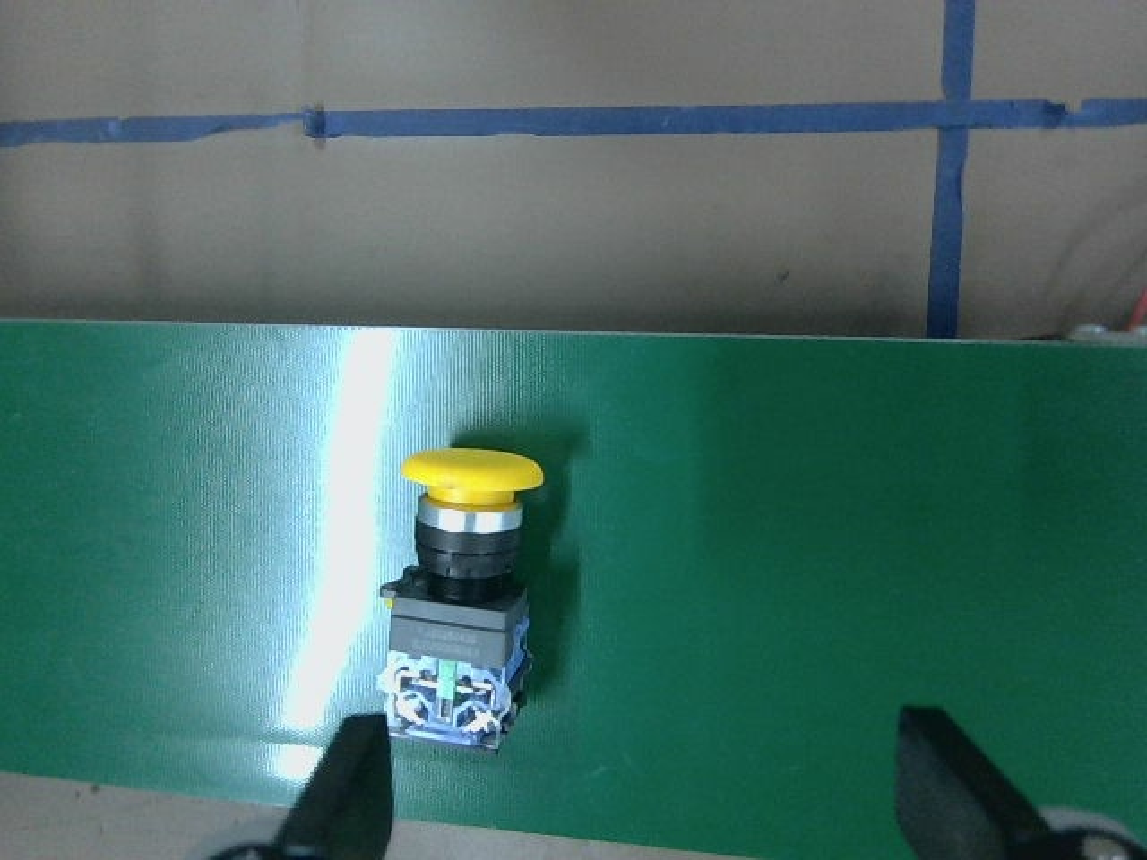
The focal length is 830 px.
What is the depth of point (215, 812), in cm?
34.8
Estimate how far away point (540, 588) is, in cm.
24.8
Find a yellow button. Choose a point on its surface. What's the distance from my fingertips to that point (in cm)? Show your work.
Where the fingertips would meet: pixel (638, 730), depth ≈ 16.0 cm
Yellow button: pixel (459, 475), depth ≈ 22.3 cm
Ahead = object depth - fingertip depth = 22.3 - 16.0 = 6.3 cm
Right of the fingertips ≈ -4.3 cm
Down from the fingertips ≈ -4.5 cm
Straight-line distance = sqrt(ahead^2 + right^2 + down^2) = sqrt(6.3^2 + (-4.3)^2 + (-4.5)^2) = 8.9 cm
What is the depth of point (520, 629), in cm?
23.5
